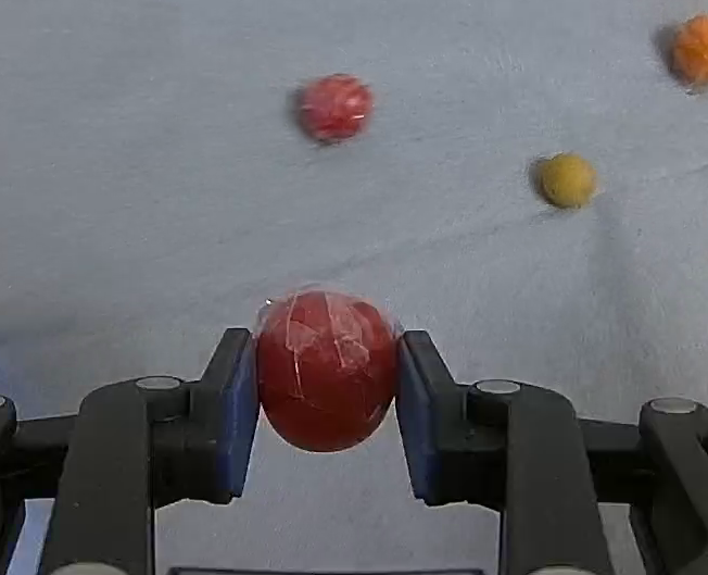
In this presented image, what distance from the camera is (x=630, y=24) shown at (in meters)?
0.44

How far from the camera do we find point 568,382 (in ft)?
1.19

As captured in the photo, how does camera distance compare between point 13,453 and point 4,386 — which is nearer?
point 13,453

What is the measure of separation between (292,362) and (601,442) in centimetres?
5.6

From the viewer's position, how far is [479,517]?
13.15 inches

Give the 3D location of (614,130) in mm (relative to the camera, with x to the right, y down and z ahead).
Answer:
(141, -81, 414)

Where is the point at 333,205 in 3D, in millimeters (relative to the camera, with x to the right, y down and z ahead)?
(-9, -37, 372)

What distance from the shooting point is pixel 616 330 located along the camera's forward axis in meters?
0.38

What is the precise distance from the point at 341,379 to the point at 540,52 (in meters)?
0.34

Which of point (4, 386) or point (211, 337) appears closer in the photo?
point (4, 386)

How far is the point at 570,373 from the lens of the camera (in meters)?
0.36

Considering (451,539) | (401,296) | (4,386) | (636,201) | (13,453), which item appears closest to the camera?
(13,453)

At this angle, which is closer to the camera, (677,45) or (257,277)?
(257,277)

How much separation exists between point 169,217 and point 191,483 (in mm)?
267

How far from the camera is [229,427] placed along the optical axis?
10.5cm

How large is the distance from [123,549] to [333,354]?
7.1cm

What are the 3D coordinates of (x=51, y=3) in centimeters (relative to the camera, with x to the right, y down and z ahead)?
(-15.7, -14.2, 37.7)

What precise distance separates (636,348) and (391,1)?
0.730 feet

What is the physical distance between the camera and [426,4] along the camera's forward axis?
0.42 metres

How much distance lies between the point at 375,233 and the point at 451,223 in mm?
38

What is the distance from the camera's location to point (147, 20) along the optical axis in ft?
1.26

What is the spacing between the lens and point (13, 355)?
1.054 ft

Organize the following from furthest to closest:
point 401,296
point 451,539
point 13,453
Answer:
1. point 401,296
2. point 451,539
3. point 13,453
